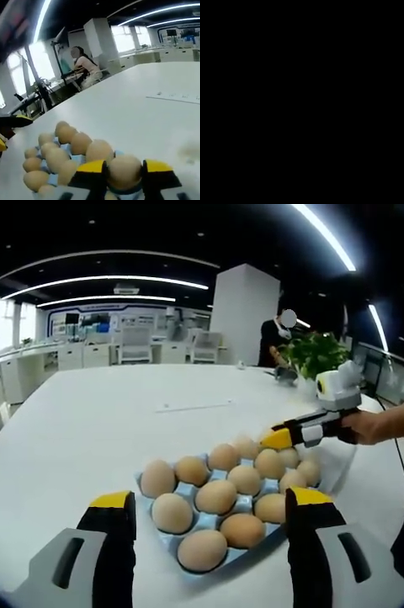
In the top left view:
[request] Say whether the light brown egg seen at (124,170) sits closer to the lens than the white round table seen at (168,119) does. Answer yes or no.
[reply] Yes.
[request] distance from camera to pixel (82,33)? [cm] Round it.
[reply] 438 cm.
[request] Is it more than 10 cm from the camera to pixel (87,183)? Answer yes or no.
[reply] No.
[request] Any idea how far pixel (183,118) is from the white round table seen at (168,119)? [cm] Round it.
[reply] 3 cm.
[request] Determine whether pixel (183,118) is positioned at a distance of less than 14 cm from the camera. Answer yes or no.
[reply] No.
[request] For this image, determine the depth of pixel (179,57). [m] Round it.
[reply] 1.79 m.
